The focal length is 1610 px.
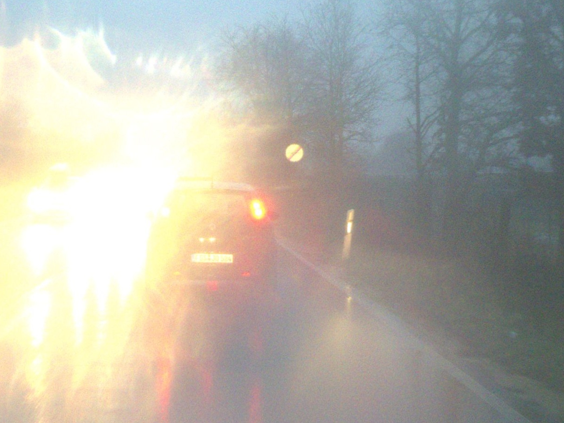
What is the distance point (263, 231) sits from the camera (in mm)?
19338

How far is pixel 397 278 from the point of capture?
23768mm

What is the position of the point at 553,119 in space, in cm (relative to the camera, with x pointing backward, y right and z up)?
(-2859, 480, 162)

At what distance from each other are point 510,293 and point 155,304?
448cm

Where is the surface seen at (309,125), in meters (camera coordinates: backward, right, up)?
(-52.35, 0.92, 2.78)

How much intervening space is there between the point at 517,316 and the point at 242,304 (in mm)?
3499

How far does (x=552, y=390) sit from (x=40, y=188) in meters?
39.2

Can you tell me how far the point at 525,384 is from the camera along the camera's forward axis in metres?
12.4

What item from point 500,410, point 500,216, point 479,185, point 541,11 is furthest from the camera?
point 479,185

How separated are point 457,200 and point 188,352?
20444 mm

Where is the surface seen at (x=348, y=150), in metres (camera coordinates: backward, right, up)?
(-52.34, 2.16, 1.97)

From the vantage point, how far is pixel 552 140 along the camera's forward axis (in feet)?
94.3

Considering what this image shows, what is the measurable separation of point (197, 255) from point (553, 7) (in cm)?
1142

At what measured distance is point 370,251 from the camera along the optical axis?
2930 centimetres

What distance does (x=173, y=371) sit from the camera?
1916 centimetres

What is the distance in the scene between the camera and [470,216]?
38.8 meters

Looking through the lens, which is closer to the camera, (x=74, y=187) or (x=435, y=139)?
(x=435, y=139)

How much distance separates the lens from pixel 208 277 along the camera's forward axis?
19146 mm

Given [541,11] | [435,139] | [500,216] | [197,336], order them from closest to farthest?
[197,336] → [541,11] → [500,216] → [435,139]

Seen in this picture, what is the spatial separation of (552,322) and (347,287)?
12425mm

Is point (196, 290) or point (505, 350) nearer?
point (505, 350)

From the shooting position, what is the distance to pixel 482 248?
35.9 m

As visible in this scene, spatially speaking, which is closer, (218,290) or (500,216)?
(218,290)
